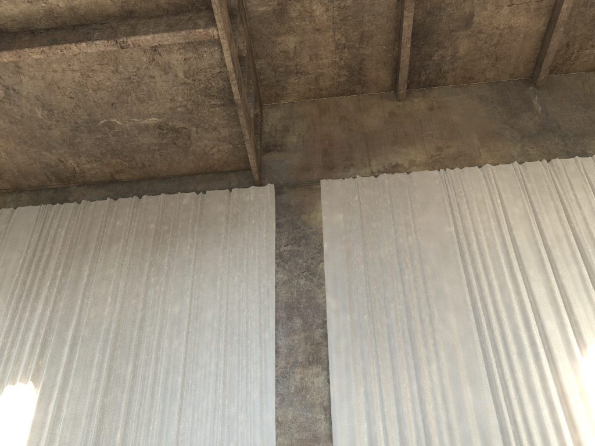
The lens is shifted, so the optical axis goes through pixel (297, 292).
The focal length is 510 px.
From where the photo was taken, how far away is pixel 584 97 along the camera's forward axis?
11.6 meters

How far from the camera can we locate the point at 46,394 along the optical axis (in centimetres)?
880

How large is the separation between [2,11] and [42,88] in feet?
4.74

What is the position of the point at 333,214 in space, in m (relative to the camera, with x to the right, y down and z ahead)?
(0.73, -1.56, 10.31)

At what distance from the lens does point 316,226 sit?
1041 centimetres

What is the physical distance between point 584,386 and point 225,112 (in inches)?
318

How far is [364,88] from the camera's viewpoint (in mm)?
12297

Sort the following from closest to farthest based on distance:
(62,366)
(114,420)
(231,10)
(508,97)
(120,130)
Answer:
(114,420) → (62,366) → (231,10) → (120,130) → (508,97)

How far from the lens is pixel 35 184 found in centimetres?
1168

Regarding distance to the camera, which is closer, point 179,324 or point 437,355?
point 437,355

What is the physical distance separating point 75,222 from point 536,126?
33.6 ft

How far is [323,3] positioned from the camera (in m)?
10.6

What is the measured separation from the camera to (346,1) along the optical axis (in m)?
10.5

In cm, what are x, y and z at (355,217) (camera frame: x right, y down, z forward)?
(117, -149, 1019)

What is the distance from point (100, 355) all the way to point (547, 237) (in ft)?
27.7

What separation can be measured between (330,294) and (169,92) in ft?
16.1

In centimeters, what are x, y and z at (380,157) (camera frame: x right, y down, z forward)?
(184, -298, 1126)

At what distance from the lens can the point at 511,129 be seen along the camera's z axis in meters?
11.3

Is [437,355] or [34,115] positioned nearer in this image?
[437,355]

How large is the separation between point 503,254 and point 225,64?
6.16 m

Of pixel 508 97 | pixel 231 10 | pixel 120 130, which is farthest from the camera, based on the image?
pixel 508 97

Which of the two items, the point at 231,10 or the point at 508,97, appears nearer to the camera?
the point at 231,10

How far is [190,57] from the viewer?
9130 millimetres
